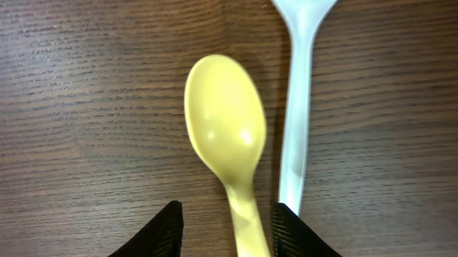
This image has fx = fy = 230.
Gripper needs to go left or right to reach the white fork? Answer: right
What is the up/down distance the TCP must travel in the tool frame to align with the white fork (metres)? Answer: up by 0.074
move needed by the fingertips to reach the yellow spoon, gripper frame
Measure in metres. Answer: left by 0.001, then up by 0.039, then forward by 0.020
